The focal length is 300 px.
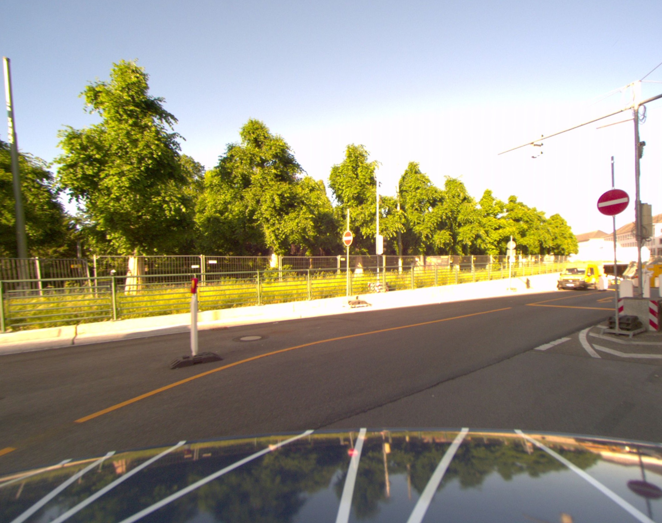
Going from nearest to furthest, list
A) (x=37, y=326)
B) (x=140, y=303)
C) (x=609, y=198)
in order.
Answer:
1. (x=609, y=198)
2. (x=37, y=326)
3. (x=140, y=303)

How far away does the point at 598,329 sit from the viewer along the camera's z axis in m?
7.58

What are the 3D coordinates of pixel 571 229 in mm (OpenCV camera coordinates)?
(44127, -5861, 50696)

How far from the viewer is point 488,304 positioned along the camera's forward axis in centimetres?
1474

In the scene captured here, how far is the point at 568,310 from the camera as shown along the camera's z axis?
11.5 meters

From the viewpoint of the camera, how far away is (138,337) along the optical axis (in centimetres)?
856

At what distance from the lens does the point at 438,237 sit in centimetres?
2526

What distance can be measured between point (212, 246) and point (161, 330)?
17.6m

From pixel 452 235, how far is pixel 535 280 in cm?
899

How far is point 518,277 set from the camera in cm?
2373

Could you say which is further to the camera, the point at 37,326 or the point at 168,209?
the point at 168,209

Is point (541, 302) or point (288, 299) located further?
point (541, 302)

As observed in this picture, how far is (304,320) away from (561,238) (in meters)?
54.0

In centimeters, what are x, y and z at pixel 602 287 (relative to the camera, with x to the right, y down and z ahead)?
(2239, 208, 2233)

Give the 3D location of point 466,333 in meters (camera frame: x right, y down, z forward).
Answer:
(3.73, 1.94, 7.75)

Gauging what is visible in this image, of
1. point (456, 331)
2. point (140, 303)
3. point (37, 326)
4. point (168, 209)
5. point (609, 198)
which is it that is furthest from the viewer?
point (168, 209)

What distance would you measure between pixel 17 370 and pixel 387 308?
11.0 meters

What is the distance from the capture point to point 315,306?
11939 millimetres

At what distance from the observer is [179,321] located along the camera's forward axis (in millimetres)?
9555

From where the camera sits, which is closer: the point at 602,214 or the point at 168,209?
the point at 602,214

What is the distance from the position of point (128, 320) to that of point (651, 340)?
549 inches

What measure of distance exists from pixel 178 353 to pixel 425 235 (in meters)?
21.5

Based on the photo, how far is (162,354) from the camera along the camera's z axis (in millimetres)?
7064
